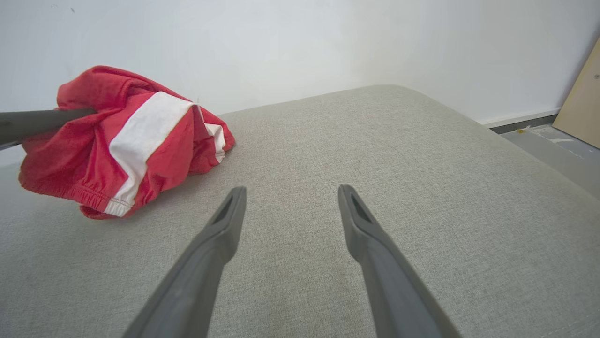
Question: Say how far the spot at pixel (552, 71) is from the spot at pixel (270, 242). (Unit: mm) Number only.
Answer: 1080

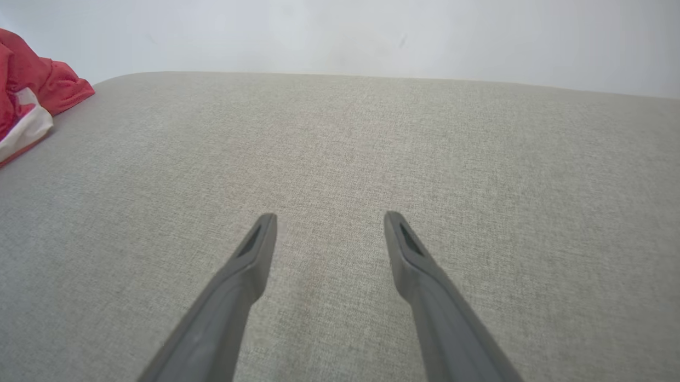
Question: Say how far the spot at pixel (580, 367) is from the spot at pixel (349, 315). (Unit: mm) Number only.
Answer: 103

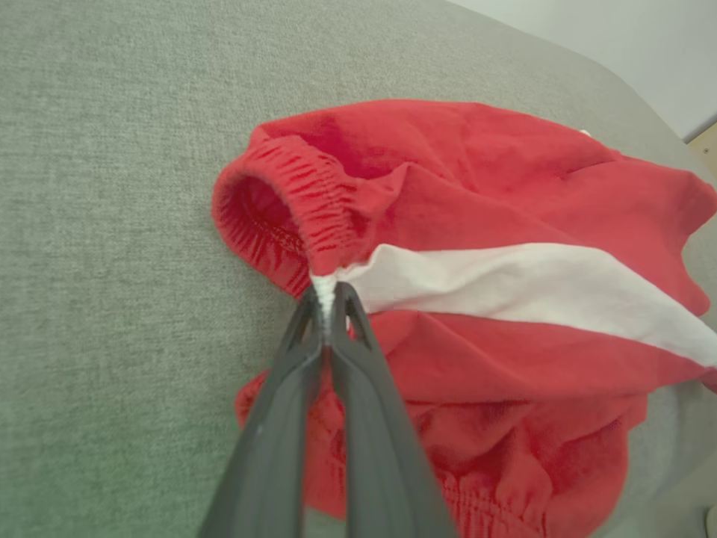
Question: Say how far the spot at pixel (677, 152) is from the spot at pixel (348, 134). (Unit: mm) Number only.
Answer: 497

